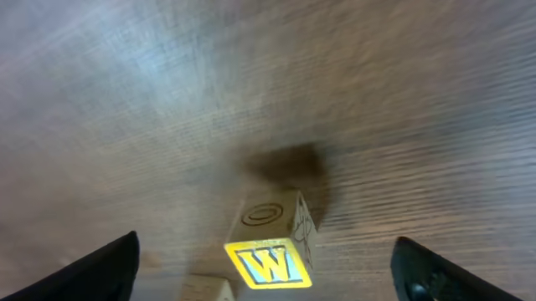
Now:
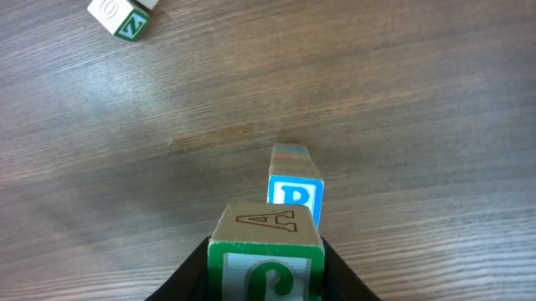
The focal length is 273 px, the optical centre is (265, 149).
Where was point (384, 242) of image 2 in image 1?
out of view
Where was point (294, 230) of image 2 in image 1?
moved
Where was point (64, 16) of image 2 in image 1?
out of view
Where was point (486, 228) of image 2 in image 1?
out of view
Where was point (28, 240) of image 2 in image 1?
out of view
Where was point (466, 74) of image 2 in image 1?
[526, 197]
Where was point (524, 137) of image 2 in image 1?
out of view
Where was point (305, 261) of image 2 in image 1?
moved
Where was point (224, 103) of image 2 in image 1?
[100, 227]
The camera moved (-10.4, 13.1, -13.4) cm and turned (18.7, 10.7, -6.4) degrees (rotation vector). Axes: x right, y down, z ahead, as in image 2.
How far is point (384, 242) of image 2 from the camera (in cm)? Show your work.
In image 1: out of view, so can't triangulate
Depth ≈ 27.5 cm
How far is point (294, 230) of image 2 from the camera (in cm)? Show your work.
In image 1: it moved, so can't triangulate
Depth ≈ 8.0 cm
